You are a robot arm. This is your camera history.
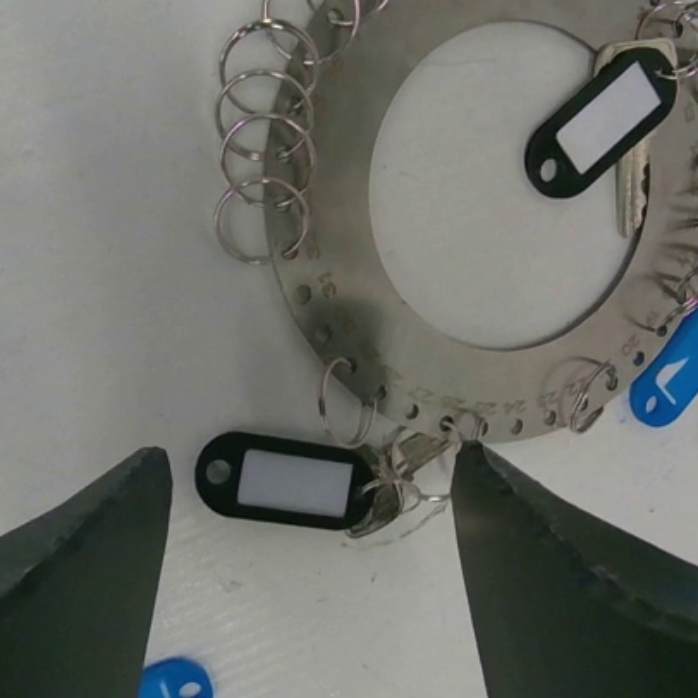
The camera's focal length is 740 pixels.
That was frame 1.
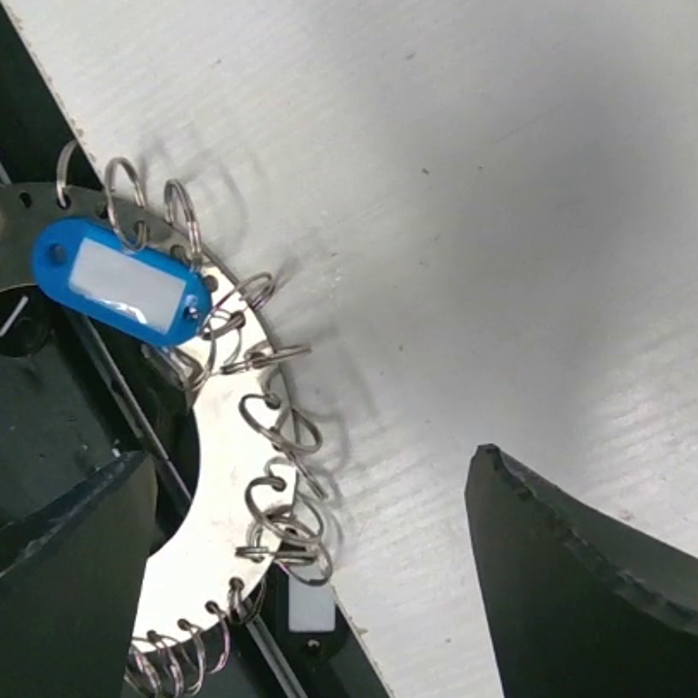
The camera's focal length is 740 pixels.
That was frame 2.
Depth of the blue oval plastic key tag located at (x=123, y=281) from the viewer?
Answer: About 18.8 centimetres.
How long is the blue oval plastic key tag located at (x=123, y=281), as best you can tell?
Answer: That's around 5.0 centimetres.
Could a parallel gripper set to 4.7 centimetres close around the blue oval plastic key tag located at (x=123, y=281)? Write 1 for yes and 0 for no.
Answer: 1
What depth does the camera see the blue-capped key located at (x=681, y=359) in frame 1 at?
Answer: The camera is 22.9 centimetres from the blue-capped key located at (x=681, y=359) in frame 1.
